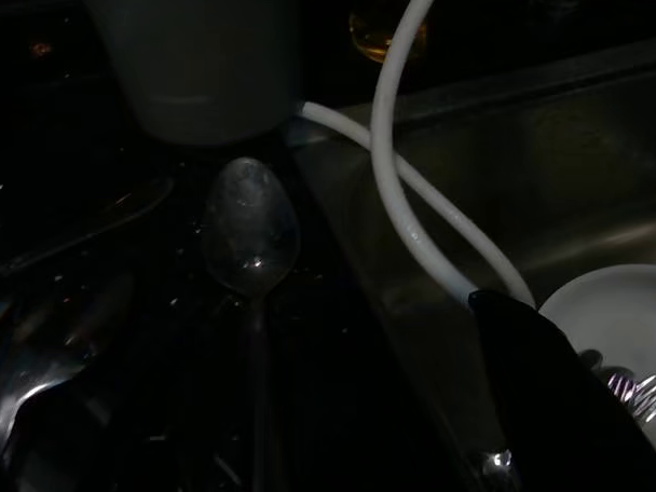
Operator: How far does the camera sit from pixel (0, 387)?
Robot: 142 mm
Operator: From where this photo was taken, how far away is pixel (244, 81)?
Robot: 221 mm
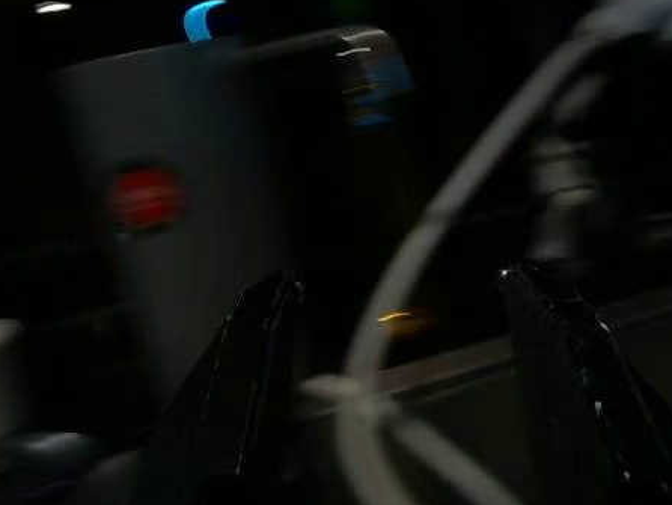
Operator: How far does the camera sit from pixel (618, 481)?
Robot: 67 mm
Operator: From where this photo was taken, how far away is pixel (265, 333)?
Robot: 87 mm
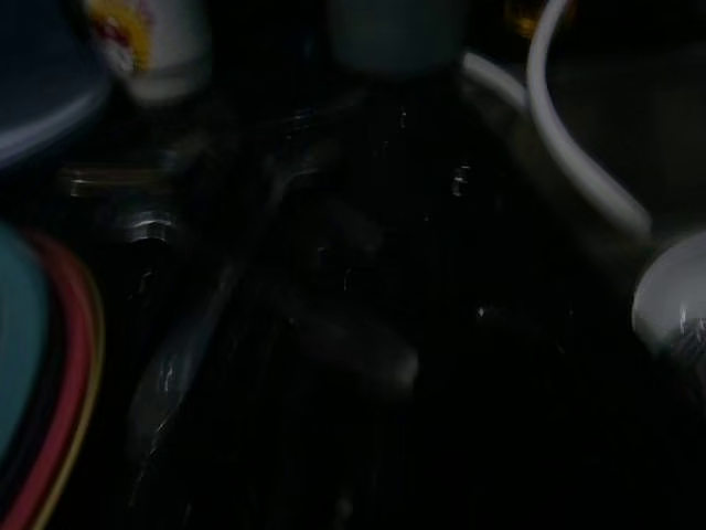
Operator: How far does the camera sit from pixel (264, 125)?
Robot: 277 mm
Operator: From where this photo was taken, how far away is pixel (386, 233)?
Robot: 199 mm
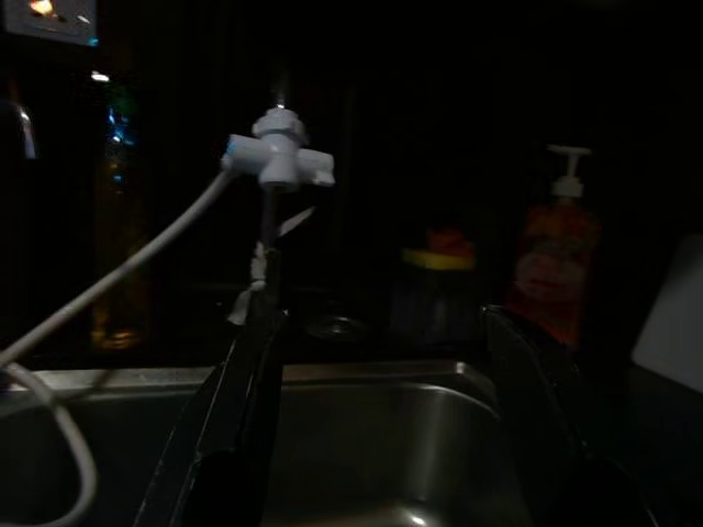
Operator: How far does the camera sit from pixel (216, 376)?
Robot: 79 mm
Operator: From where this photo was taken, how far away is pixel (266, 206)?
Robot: 495 mm
